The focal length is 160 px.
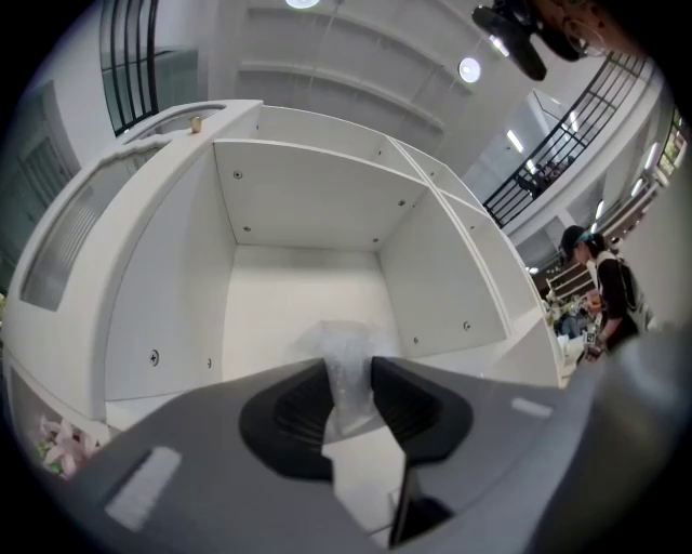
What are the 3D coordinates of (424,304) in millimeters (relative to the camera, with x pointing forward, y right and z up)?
(316, 157, -60)

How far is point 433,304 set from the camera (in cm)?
29.5

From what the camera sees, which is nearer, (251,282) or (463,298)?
(463,298)

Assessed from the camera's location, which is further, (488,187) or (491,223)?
(488,187)

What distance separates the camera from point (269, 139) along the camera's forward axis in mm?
391

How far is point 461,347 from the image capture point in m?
0.227

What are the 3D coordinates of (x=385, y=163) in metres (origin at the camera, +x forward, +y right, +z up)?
(0.449, 0.117, 0.353)

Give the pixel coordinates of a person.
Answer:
(606, 289)

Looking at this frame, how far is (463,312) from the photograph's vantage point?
0.232m

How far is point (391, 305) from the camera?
1.381 ft

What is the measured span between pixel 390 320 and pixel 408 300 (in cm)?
7.5

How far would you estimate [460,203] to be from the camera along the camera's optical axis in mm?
347

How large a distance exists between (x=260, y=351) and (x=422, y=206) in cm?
44.6

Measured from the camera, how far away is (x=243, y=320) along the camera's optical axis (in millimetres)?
290

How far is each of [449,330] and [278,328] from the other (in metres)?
0.325

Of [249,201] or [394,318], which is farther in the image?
[394,318]

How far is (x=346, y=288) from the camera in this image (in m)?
0.405

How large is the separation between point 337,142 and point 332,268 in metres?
0.423
